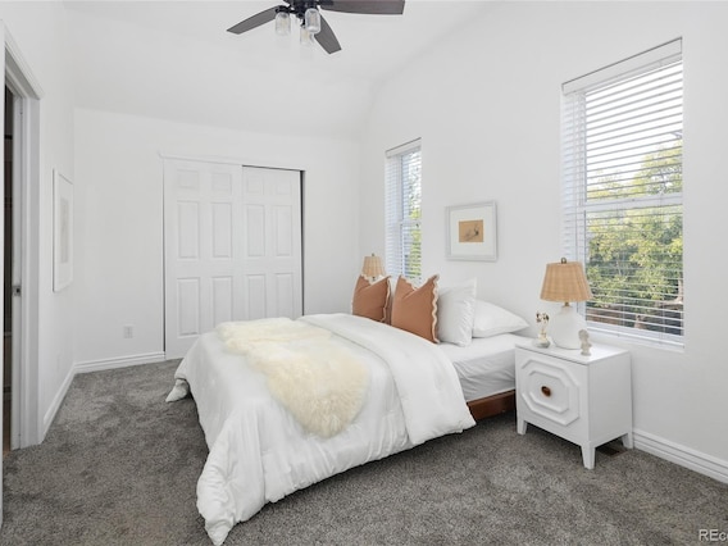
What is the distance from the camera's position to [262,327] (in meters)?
3.05

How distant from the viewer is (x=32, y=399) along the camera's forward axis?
2.46 m

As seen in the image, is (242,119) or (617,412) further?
(242,119)

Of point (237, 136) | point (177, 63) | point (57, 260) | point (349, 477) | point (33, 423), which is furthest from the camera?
point (237, 136)

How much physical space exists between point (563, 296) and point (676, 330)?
0.63 meters

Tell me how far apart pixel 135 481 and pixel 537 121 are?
323cm

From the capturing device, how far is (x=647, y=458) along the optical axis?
2220 mm

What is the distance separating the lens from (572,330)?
2.33 meters

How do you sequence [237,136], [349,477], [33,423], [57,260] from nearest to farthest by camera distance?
[349,477], [33,423], [57,260], [237,136]

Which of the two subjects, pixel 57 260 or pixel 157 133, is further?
pixel 157 133

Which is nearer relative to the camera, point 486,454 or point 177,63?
point 486,454

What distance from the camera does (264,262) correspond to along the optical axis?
487 centimetres

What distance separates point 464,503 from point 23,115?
315cm

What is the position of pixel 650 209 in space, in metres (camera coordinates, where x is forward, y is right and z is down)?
(2.33, 1.61, -0.36)

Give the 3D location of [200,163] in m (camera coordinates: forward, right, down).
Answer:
(4.49, -1.73, -1.16)

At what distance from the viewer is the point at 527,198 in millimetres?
2978

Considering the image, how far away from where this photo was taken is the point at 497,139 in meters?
3.22

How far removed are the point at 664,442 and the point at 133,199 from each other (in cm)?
465

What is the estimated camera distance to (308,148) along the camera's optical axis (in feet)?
16.6

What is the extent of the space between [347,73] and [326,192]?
1.38m

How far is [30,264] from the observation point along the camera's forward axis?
97.9 inches

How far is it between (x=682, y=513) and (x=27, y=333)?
11.3 ft

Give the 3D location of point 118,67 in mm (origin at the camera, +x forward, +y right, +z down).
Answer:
(3760, -2171, -1822)
